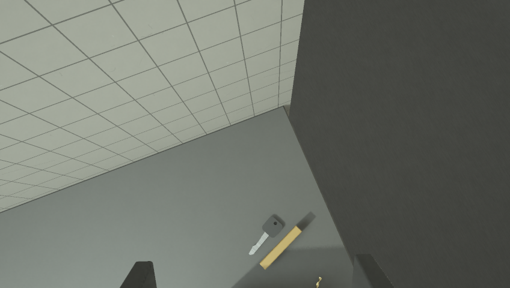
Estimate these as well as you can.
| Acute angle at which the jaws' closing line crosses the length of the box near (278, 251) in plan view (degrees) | 43° |
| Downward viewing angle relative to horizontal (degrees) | 74° |
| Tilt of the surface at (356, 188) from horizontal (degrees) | 0° |
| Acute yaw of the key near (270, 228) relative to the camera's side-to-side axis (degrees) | 49° |
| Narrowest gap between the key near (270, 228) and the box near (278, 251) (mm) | 8 mm |
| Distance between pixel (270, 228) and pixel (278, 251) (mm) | 29 mm |
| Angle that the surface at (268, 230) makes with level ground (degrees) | 2° |
